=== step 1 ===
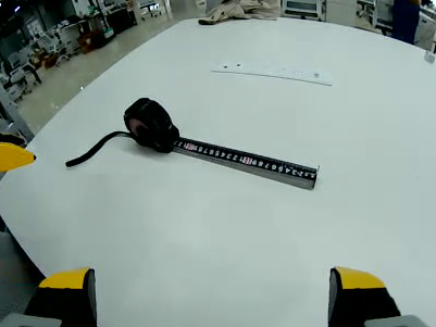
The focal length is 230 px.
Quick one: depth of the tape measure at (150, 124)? 13.6 inches
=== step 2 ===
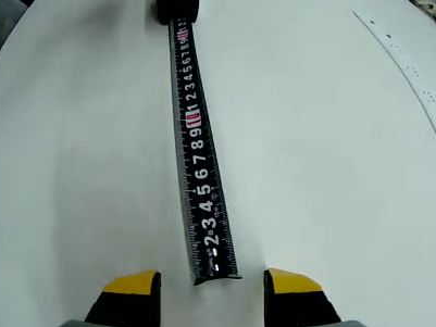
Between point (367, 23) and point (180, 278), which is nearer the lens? point (180, 278)
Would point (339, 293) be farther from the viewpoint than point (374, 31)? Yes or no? no
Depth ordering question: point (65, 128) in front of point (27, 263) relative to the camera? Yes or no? no
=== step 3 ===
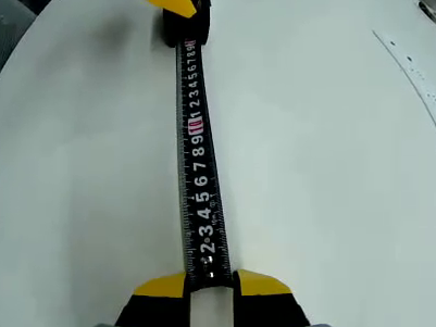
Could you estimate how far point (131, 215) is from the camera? 5.5 inches
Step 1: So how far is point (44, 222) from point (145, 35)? 169.2 inches
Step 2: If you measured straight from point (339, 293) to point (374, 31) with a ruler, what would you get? 13.8 inches
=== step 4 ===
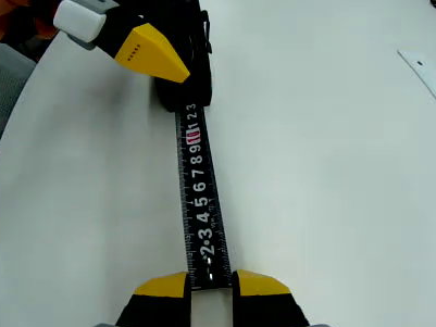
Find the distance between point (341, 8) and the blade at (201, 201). 14.1 inches
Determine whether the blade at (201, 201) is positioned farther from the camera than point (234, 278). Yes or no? yes
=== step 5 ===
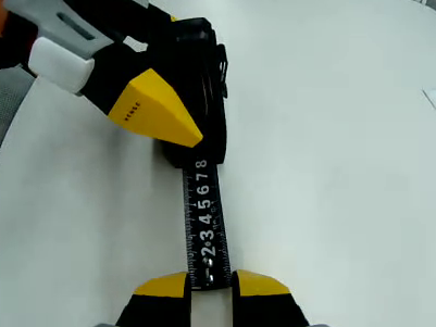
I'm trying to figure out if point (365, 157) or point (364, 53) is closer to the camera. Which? point (365, 157)
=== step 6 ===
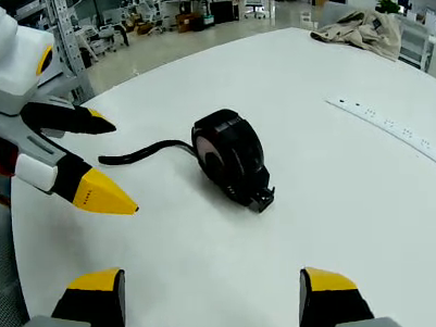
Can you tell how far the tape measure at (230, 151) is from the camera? 8.5 inches
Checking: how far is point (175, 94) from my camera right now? 18.4 inches
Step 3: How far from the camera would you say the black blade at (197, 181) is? 5.4 inches
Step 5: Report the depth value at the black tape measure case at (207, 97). 4.8 inches
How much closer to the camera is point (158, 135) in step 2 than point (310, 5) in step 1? 82.5 inches
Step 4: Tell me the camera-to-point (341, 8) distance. 10.3 inches
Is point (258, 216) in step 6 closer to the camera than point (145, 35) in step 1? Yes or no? yes
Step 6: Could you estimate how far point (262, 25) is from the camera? 162.3 inches
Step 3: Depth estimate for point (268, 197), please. 5.8 inches
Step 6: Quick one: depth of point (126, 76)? 105.4 inches
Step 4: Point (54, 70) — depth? 11.2 inches
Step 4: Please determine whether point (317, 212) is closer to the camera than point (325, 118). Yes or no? yes
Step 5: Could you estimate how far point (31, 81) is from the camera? 12.3 inches
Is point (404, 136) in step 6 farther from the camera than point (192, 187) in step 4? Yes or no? yes
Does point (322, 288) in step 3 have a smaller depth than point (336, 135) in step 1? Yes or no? yes
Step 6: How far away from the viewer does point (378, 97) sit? 16.2 inches
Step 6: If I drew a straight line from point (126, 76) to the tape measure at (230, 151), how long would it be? 116.5 inches
